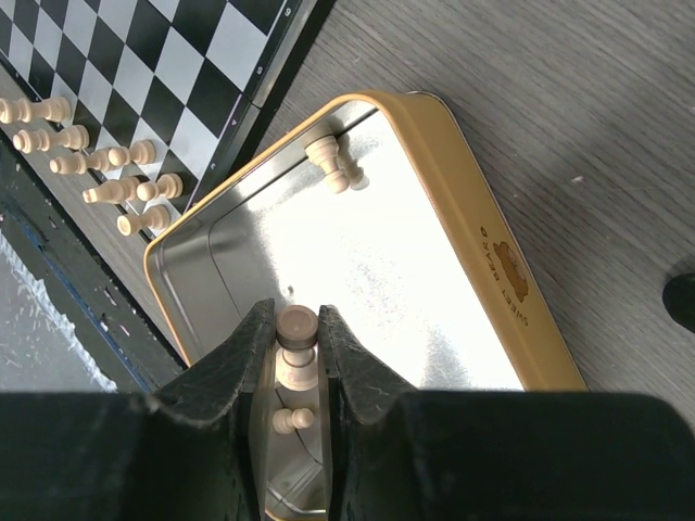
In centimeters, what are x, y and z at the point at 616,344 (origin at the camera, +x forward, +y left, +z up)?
(20.8, -11.3, -3.6)

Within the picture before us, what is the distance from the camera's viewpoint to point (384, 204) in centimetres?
24.1

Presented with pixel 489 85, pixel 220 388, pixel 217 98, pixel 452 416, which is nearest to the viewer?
pixel 452 416

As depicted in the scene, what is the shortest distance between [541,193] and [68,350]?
0.476 metres

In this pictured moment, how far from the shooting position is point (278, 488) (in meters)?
0.284

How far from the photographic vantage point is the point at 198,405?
0.070 meters

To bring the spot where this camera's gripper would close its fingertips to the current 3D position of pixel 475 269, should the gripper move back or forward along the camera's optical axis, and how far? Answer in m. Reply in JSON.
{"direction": "forward", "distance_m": 0.024}

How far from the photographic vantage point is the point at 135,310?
391mm

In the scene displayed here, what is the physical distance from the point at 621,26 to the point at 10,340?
0.665 meters

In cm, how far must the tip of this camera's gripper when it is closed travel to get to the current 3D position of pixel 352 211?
11.3

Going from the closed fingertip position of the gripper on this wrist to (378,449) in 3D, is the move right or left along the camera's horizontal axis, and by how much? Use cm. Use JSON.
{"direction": "right", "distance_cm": 2.0}

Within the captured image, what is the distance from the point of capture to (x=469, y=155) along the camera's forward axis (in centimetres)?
21.1

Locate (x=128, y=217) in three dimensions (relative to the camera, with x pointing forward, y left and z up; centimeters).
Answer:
(28.4, 13.8, 2.7)

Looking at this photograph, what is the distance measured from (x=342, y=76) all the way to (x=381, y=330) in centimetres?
13.6

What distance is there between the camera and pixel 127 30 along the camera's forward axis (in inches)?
11.00

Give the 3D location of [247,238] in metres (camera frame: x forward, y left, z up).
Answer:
(0.294, 0.064, 0.014)

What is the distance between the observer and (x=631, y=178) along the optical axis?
18.9 centimetres

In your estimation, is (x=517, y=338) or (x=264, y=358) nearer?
(x=264, y=358)

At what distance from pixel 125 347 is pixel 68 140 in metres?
0.193

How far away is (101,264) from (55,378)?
202 millimetres

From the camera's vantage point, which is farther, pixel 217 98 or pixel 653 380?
pixel 217 98

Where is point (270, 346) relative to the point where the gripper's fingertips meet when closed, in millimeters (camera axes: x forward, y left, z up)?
(-31, 3, -4)

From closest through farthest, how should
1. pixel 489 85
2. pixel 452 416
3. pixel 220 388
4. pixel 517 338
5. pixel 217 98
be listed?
pixel 452 416 < pixel 220 388 < pixel 517 338 < pixel 489 85 < pixel 217 98

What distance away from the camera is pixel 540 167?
0.668 feet

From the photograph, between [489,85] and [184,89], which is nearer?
[489,85]

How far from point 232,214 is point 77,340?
0.923 feet

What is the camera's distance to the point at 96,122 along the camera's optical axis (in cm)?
32.0
